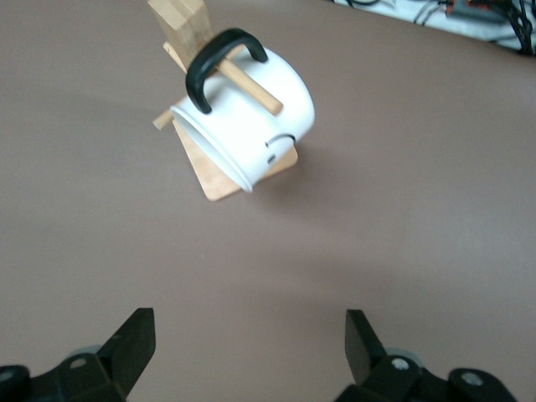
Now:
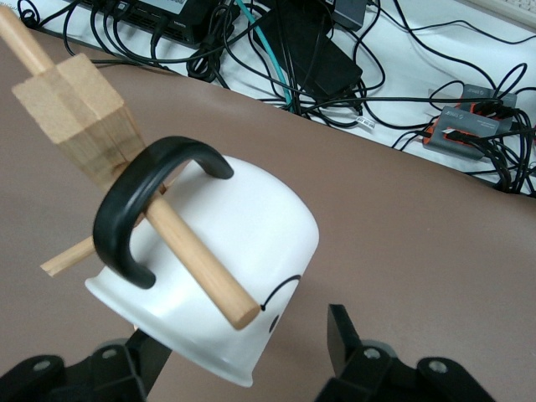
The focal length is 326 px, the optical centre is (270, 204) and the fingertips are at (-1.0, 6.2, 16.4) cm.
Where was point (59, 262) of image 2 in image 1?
[162, 119]
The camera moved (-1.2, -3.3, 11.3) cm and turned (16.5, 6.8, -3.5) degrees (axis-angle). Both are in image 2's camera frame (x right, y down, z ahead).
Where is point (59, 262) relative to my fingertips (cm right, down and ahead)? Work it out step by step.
Match in image 1: (162, 119)
Lens distortion: small
Corrected for the turn = (162, 119) rotated by (-16.5, -6.8, 3.5) degrees = (124, 205)
Disparity in x = 124 - 59 = 65 px
Pixels from centre = 124 - 270 = -146 px
Depth = (focal length * move right - pixels from centre * move ahead) / disparity = (326 * (-1.2) - (-146) * 11.3) / 65 = (-391.2 - (-1649.8)) / 65 = 1258.6 / 65 = 19.4 cm
Right of the camera ≈ -12.8 cm
Down from the camera ≈ 3.5 cm
Offset = (right, down, depth) - fingertips = (-12.8, 3.5, 19.4) - (-1.0, 6.2, 16.4) = (-11.8, -2.7, 3.0) cm
Is that point where the fingertips would close? no
